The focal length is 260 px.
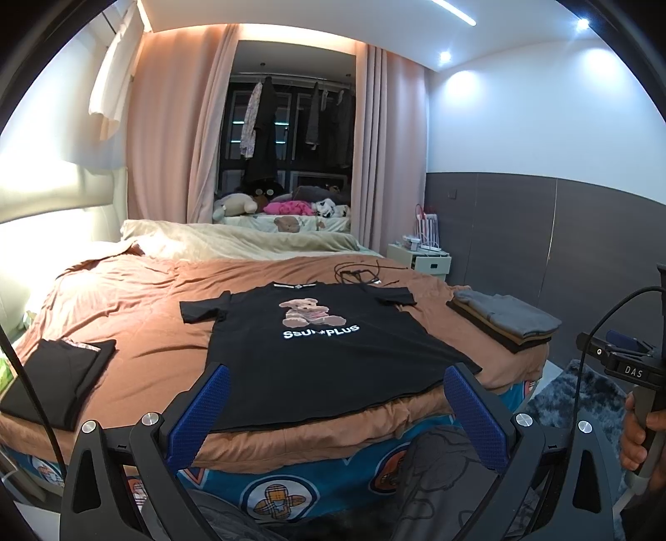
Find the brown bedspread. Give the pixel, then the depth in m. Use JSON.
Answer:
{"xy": [137, 328], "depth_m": 0.563}

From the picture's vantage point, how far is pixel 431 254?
6.297 ft

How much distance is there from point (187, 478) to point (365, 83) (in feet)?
7.802

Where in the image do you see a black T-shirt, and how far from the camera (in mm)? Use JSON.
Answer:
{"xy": [325, 354], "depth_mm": 545}

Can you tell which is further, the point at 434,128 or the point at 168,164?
the point at 434,128

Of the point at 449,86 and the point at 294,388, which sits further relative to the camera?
the point at 449,86

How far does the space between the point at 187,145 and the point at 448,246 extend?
2185mm

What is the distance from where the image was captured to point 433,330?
69.3cm

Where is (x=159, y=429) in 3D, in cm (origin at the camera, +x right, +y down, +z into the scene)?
(-5.7, 4.7, 6.0)

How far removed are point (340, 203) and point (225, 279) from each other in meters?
1.532

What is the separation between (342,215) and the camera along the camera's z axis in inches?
85.39

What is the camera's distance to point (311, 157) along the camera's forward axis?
2.627 meters

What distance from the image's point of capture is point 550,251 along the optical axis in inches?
45.74

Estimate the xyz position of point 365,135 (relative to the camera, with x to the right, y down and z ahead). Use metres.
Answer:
(0.239, -1.188, 1.752)

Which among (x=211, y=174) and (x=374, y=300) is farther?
(x=211, y=174)

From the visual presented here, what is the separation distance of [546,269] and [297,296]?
4.889ft

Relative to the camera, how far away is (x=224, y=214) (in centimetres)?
173.8

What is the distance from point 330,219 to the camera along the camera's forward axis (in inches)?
81.61

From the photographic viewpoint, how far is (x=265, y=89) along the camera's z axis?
1.694 metres

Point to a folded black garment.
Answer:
[58,379]
